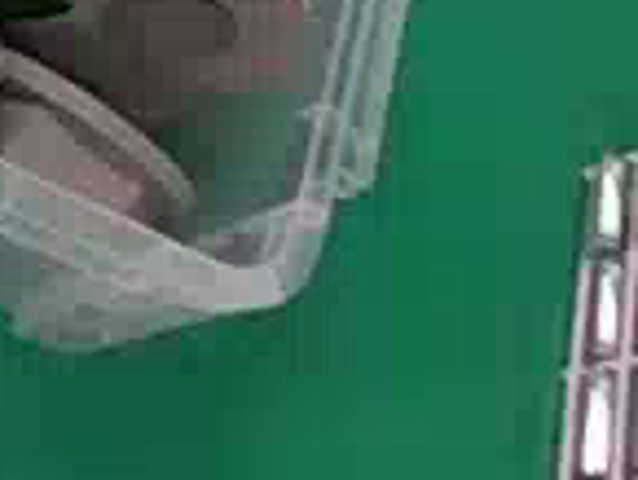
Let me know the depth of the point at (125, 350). 45.7 centimetres
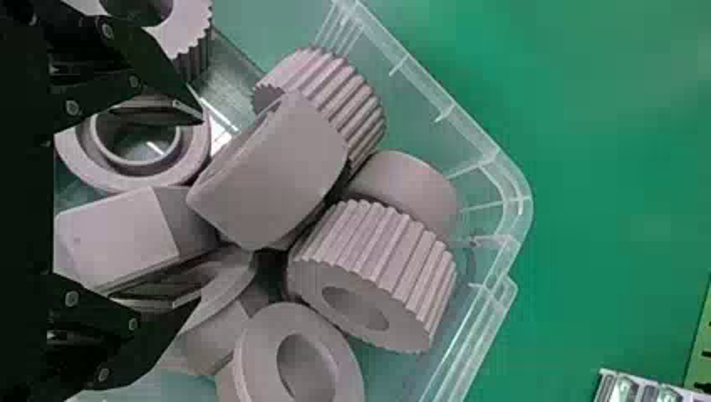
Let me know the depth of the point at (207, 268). 25.5 centimetres
